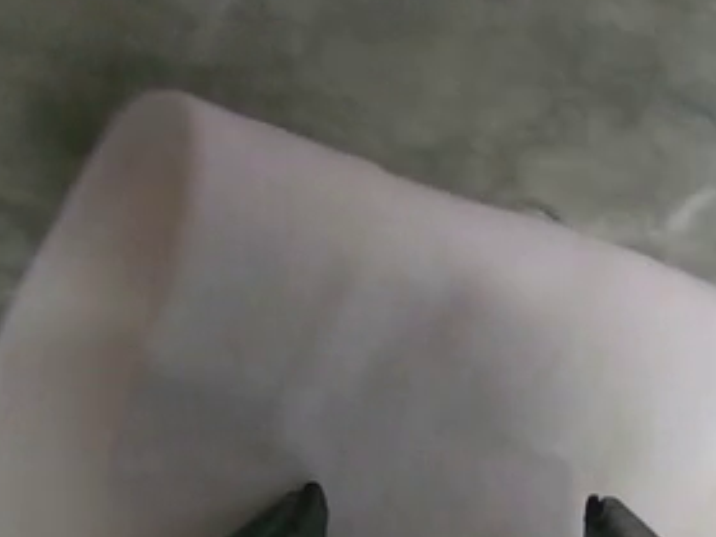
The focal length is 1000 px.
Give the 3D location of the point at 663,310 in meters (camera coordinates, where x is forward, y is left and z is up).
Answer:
(0.163, -0.051, -0.007)

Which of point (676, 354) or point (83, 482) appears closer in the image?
point (83, 482)

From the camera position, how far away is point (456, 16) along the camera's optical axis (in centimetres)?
14.9

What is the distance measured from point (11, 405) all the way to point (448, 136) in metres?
0.07

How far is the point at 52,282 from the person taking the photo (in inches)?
5.48

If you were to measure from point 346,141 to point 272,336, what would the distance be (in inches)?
1.17

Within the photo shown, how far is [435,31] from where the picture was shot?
0.488 ft

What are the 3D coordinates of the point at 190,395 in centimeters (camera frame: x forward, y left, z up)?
(14.4, 2.3, -1.8)

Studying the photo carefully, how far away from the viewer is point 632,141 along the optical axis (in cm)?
16.0

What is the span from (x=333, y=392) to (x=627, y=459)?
5.3cm

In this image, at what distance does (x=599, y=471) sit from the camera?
0.16 m

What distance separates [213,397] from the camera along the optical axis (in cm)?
14.4

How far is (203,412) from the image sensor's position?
145 mm

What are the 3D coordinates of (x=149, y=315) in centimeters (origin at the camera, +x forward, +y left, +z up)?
(14.1, 2.8, -0.7)

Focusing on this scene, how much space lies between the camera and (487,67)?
151 mm

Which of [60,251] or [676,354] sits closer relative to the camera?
[60,251]

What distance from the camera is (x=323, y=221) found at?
0.476 feet

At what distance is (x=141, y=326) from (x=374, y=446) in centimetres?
3.9

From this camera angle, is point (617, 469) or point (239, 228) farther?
point (617, 469)

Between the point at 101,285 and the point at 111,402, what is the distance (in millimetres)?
16
